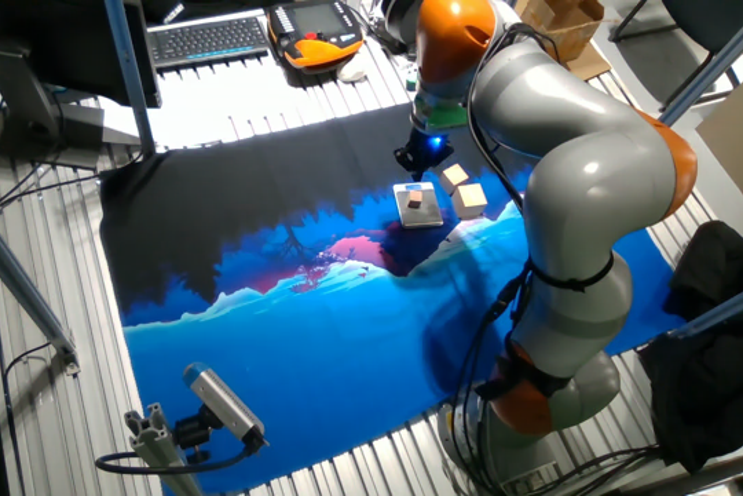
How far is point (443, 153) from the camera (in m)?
1.293
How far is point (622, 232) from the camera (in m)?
0.764
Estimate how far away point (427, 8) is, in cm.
100.2
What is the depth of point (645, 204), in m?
0.740
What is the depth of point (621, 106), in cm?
81.9
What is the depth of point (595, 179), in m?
0.726
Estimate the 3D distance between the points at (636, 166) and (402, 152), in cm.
57.5
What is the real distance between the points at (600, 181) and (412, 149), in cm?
55.9
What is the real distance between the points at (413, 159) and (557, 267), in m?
0.555
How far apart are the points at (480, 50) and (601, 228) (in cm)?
40.1
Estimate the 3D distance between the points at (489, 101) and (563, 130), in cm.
11.2
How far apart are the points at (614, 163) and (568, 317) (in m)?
0.235
